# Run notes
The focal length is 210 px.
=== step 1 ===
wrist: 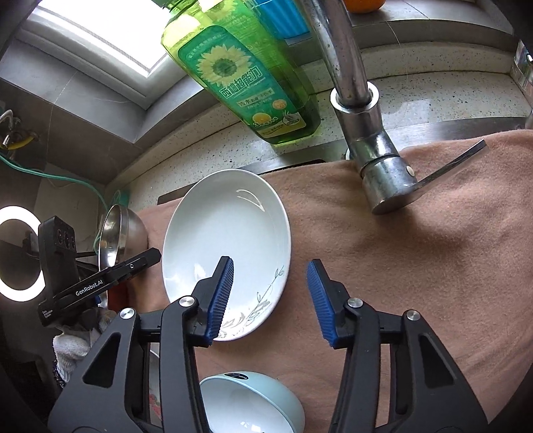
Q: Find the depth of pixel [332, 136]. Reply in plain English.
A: From the viewpoint of this photo, pixel [332, 136] is 23.2 cm away.
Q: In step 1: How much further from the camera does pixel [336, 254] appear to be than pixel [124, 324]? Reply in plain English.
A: With pixel [124, 324] set to zero depth, pixel [336, 254] sits at 10.7 cm.
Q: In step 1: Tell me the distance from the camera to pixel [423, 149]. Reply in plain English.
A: Pixel [423, 149] appears at a camera distance of 13.7 cm.
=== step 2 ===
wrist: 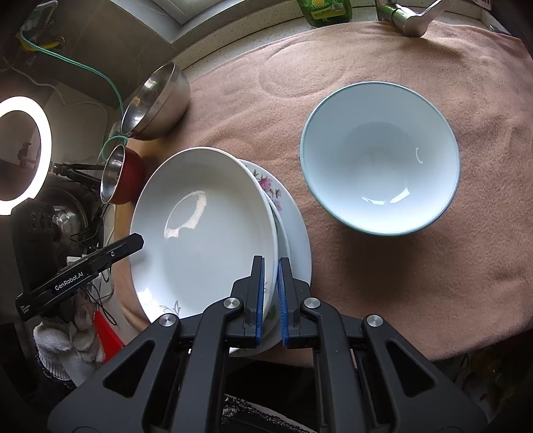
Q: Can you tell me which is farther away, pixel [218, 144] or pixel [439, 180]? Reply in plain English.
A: Between pixel [218, 144] and pixel [439, 180], the more distant from the lens is pixel [218, 144].
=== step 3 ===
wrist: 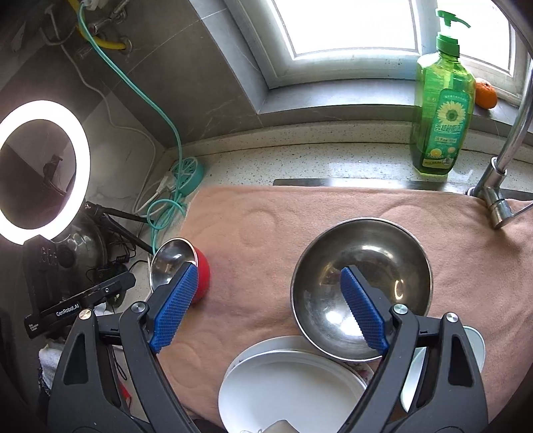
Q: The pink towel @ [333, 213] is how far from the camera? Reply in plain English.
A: The picture puts the pink towel @ [333, 213] at a depth of 29.1 cm.
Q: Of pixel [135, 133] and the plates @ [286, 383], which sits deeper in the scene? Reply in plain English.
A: Between pixel [135, 133] and the plates @ [286, 383], the more distant from the lens is pixel [135, 133].
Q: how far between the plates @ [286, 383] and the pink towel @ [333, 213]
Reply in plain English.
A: Measured point to point, the plates @ [286, 383] and the pink towel @ [333, 213] are 24.6 cm apart.
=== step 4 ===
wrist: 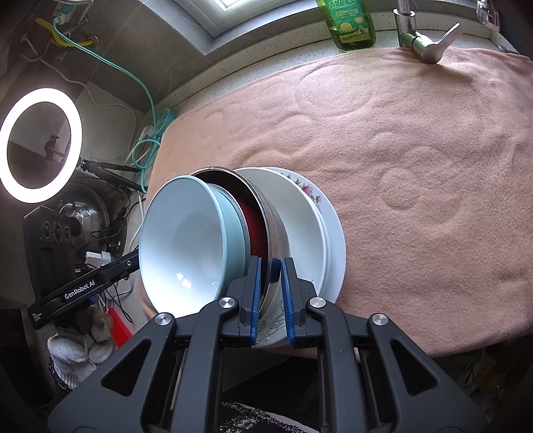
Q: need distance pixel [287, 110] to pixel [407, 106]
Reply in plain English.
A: Straight-line distance, pixel [287, 110] to pixel [407, 106]: 16.8 cm.
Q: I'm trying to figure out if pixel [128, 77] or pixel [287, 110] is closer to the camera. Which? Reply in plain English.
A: When pixel [128, 77] and pixel [287, 110] are compared by distance to the camera, the closer is pixel [287, 110].
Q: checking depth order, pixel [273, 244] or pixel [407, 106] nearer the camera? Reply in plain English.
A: Comparing pixel [273, 244] and pixel [407, 106], the smaller distance from the camera belongs to pixel [273, 244].
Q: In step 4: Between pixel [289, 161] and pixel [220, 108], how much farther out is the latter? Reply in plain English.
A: From the camera, pixel [220, 108] is more distant than pixel [289, 161] by 11.3 cm.
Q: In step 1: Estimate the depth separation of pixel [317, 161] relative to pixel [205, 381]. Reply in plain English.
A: How much farther pixel [317, 161] is than pixel [205, 381] from the camera: 9.7 cm.
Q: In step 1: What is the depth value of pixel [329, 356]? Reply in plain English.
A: Pixel [329, 356] has a depth from the camera of 13.8 cm.
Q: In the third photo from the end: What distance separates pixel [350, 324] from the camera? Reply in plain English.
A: Relative to the camera, pixel [350, 324] sits at a depth of 6.8 cm.
